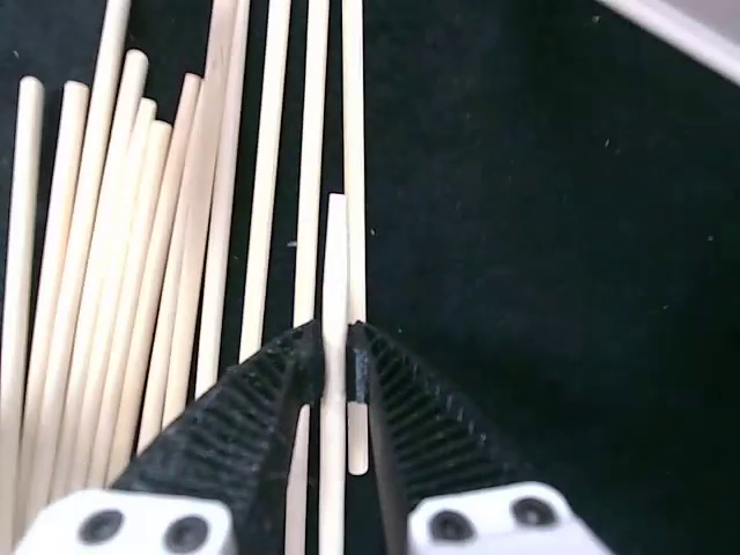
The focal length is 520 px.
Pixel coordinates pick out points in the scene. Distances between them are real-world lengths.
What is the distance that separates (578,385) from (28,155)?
171mm

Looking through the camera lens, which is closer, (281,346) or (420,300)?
(281,346)

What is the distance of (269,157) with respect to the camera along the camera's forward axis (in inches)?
5.93

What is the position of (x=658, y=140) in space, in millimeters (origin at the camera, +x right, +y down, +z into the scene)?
(79, -35, 141)

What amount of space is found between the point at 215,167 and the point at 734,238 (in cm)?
14.4

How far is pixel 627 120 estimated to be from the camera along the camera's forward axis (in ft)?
0.464

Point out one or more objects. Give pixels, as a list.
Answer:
- single stick (334,266)

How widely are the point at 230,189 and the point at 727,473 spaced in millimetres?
159

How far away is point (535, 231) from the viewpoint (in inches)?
5.69

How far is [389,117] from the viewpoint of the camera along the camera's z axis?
5.83 inches

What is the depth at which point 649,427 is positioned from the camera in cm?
14.4

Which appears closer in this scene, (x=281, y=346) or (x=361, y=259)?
(x=281, y=346)

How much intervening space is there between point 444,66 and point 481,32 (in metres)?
0.013

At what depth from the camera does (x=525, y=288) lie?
145mm

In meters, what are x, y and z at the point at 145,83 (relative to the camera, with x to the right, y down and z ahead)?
(-0.063, -0.054, 0.153)

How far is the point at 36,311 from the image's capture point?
15.8 centimetres

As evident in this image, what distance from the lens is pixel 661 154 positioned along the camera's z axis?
14.1 centimetres
